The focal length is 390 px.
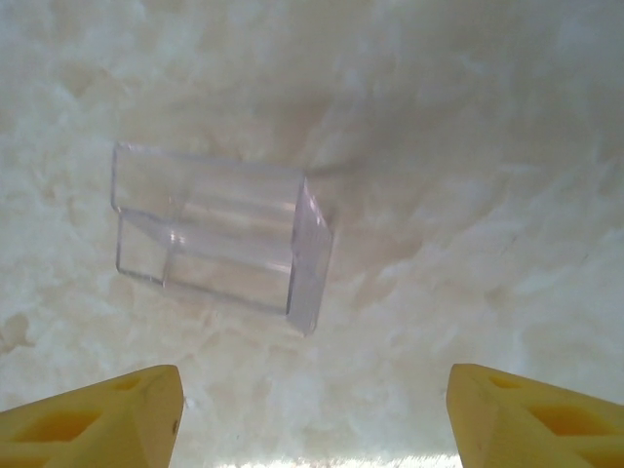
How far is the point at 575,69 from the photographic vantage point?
189 mm

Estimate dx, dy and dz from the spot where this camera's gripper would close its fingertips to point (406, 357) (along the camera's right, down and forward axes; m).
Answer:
(0.050, 0.029, 0.114)

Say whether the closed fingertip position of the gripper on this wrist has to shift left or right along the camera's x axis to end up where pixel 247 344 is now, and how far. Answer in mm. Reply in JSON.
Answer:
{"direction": "left", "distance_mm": 40}

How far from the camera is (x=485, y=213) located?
20.0cm

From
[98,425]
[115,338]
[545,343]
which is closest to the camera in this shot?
[98,425]

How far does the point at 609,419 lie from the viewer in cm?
6.4

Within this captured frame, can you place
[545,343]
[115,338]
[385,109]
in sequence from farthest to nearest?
[115,338], [385,109], [545,343]

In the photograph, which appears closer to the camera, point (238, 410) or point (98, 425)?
point (98, 425)

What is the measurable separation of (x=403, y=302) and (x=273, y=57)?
16.7 cm

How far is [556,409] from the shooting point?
0.070 meters

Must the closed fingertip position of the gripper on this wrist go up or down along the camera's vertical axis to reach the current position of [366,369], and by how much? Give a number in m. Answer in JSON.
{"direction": "down", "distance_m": 0.037}

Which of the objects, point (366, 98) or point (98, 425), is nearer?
point (98, 425)

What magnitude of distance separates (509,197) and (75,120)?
0.972 feet

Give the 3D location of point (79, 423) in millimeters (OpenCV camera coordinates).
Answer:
(-44, 35, 71)

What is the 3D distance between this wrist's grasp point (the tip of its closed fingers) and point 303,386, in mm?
139

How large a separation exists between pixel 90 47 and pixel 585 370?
1.221 feet

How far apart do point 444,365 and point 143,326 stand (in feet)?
0.623

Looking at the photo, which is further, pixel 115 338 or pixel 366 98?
pixel 115 338

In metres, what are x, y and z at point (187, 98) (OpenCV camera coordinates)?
(-0.083, -0.092, 0.253)

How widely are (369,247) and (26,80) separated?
29.6 cm

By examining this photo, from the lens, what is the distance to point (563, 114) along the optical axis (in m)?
0.190

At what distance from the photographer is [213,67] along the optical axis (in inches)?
9.79

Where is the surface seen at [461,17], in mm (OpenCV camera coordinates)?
(81, -120, 206)

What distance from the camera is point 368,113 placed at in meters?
0.219

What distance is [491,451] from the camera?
0.236 feet

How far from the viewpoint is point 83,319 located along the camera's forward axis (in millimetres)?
269

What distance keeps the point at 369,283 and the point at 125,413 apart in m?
0.161
